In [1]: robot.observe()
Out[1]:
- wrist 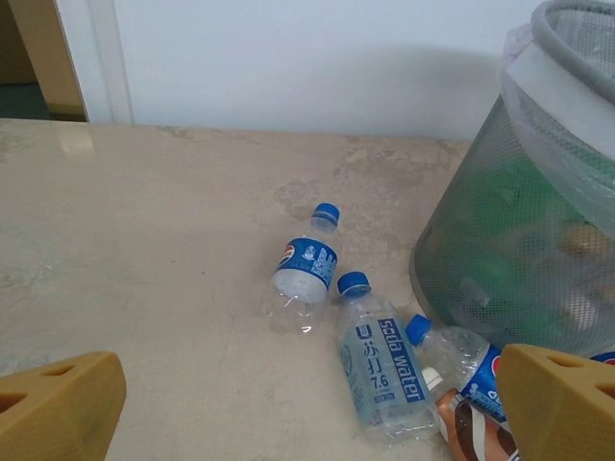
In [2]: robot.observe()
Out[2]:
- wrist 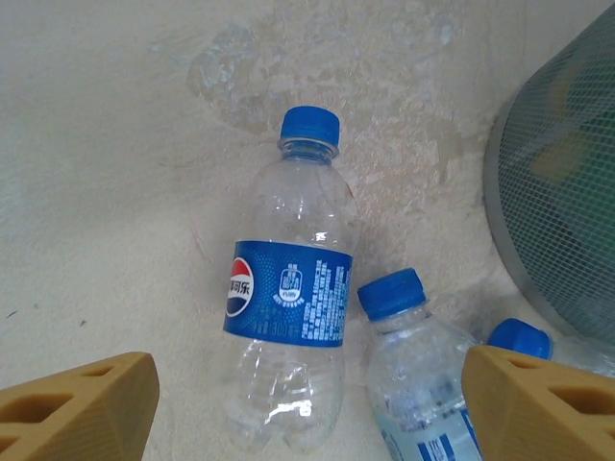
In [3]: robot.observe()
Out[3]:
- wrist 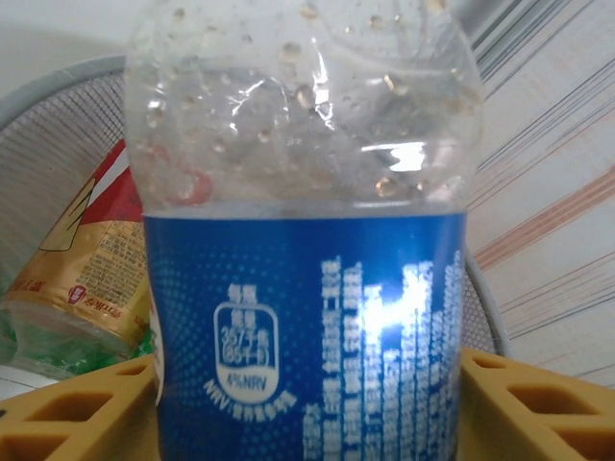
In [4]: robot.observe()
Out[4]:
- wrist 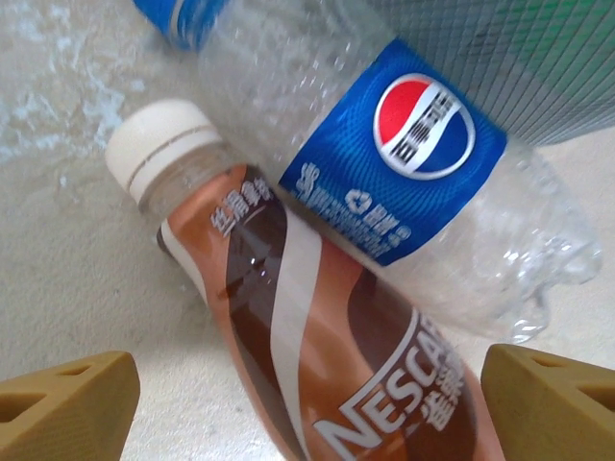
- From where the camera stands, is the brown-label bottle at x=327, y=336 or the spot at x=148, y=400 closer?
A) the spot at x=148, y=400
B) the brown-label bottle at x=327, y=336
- B
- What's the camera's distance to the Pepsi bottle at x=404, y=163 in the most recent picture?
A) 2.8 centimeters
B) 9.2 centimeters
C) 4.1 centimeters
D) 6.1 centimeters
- B
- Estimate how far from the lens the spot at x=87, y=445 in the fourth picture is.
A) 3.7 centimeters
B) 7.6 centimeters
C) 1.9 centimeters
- B
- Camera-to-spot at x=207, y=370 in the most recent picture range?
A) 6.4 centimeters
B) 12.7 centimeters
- B
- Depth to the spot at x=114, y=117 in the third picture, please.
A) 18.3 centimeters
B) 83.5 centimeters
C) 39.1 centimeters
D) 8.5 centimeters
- A
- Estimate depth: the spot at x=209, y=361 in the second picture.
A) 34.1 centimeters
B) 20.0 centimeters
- B
